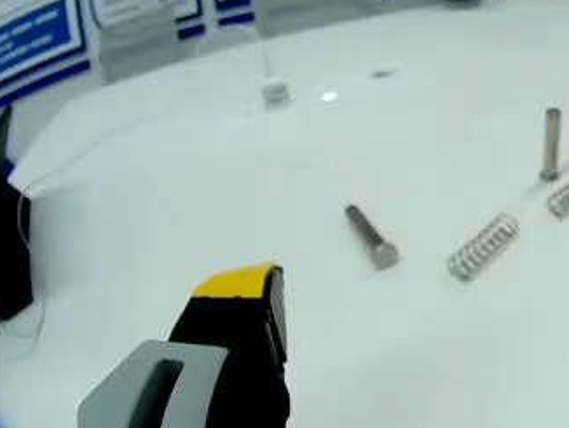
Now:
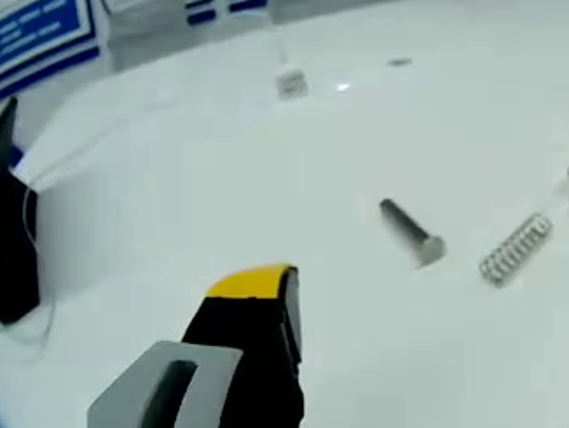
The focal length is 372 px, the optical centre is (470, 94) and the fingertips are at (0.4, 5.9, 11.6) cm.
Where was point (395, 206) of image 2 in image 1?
[359, 212]
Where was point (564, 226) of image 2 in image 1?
[533, 227]
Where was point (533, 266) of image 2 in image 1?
[500, 264]
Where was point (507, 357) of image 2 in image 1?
[472, 352]
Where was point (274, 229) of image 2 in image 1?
[254, 233]
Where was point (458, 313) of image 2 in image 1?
[425, 310]
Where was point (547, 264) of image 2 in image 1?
[515, 263]
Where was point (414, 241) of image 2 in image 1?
[370, 248]
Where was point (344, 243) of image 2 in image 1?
[318, 246]
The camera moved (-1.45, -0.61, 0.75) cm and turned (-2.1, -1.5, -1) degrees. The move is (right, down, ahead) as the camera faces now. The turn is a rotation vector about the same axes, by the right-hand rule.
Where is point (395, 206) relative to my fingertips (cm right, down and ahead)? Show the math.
Match in image 1: (359, 212)
Lens distortion: too large to triangulate
Depth ≈ 23.1 cm
Right of the camera ≈ -4.8 cm
Down from the camera ≈ 7.3 cm
Offset = (right, down, depth) - fingertips = (-4.8, 7.3, 23.1) - (0.4, 5.9, 11.6) = (-5.2, 1.4, 11.5) cm
Between the fingers? no
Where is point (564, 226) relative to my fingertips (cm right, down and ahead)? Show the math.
Match in image 1: (533, 227)
Lens distortion: too large to triangulate
Depth ≈ 22.4 cm
Right of the camera ≈ 6.1 cm
Down from the camera ≈ 8.5 cm
Offset = (right, down, depth) - fingertips = (6.1, 8.5, 22.4) - (0.4, 5.9, 11.6) = (5.7, 2.6, 10.8) cm
Between the fingers? no
